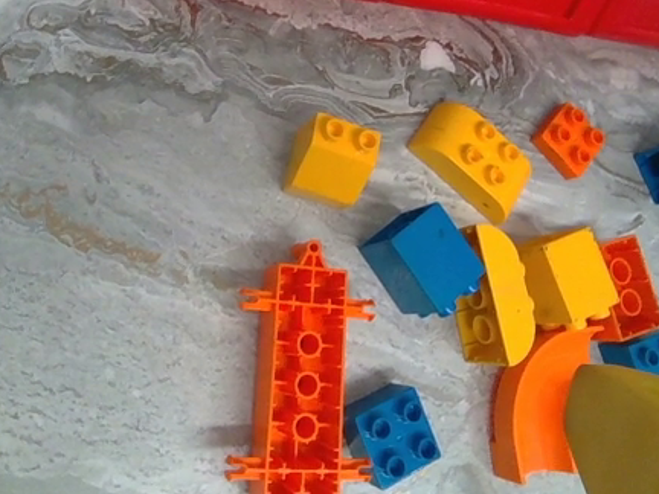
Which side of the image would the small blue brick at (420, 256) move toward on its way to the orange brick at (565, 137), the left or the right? right
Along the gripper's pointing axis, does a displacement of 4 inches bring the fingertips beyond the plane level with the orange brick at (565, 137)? Nope.
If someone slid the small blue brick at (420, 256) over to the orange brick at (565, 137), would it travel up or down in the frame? up
